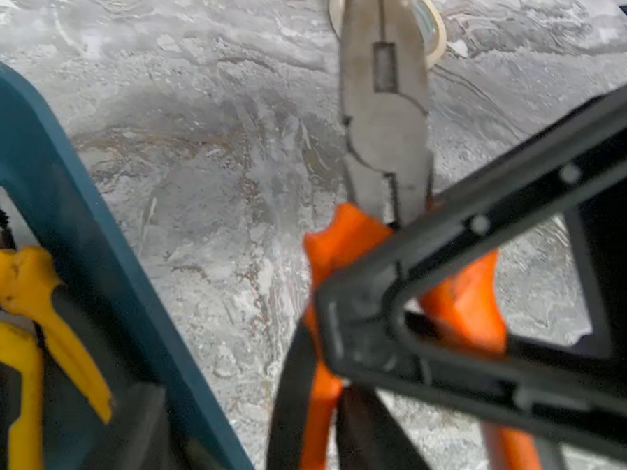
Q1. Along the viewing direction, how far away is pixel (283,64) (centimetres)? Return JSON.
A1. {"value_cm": 30.3}

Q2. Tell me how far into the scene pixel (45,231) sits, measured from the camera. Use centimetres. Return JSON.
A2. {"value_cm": 19.5}

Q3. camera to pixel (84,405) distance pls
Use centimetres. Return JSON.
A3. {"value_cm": 19.2}

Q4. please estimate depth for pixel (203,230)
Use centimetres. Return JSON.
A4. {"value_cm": 23.8}

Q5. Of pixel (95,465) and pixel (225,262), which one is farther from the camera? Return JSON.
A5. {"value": "pixel (225,262)"}

